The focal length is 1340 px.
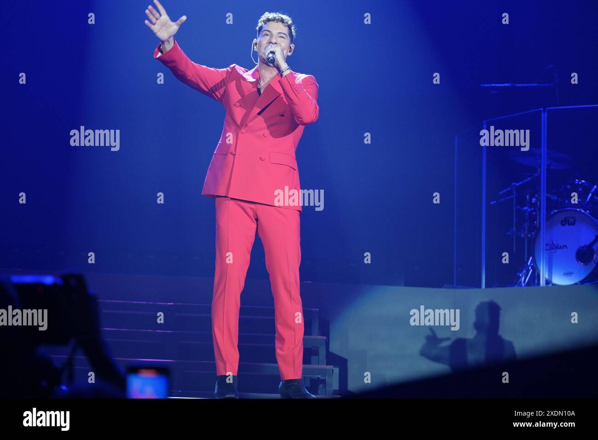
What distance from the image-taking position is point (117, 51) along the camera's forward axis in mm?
10023

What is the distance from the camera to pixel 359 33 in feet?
31.3

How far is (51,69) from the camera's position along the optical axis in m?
10.2

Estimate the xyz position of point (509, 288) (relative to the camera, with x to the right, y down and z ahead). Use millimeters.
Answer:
(1292, 419, 8242)

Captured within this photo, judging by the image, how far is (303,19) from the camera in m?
8.95

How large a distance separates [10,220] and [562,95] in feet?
16.3

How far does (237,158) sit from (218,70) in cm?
60

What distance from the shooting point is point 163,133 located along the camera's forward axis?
1120cm

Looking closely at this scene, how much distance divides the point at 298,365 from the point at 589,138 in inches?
217

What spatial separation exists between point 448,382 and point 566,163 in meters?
2.42

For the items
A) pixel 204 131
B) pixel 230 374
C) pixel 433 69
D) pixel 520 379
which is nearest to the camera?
pixel 230 374

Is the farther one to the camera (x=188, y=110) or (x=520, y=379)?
(x=188, y=110)

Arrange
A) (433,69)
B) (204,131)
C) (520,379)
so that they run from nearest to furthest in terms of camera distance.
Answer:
(520,379), (433,69), (204,131)

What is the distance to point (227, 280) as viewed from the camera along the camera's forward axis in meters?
6.68

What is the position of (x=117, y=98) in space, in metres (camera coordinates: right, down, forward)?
(-1.33, -0.89, 9.85)

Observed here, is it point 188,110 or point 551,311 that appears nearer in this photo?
point 551,311

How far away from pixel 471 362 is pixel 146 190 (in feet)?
13.8

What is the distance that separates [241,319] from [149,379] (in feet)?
5.32

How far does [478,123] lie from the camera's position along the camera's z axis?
997 cm

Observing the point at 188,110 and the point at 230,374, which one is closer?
the point at 230,374

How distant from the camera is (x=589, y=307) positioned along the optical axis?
8.05 metres

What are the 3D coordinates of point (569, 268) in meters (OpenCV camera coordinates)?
(1.81, 0.32, 8.97)

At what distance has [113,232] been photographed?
451 inches
